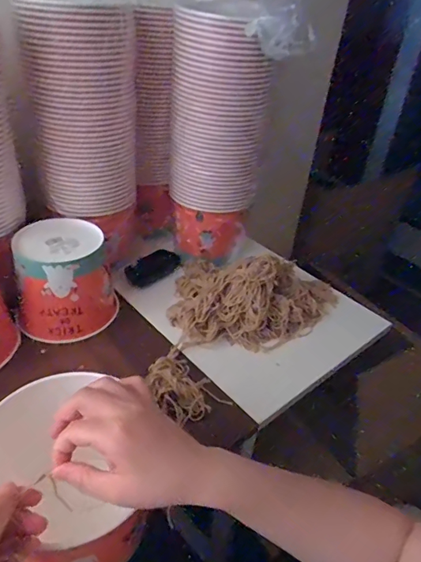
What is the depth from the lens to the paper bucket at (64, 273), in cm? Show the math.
Opposite edges: (64, 217), (64, 343)
Actual span across the line of sight ~ 19.4 cm
Apparent span = 343 - 217 = 126 px
Focal length ~ 440 px
Depth = focal length * actual span / apparent span = 440 * 19.4 / 126 = 67.7 cm
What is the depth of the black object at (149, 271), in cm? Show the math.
Opposite edges: (127, 281), (178, 255)
Actual span across the line of sight ~ 10.7 cm
Apparent span = sqrt((178 - 127)**2 + (281 - 255)**2) = 57 px
Depth = focal length * actual span / apparent span = 440 * 10.7 / 57 = 82.6 cm
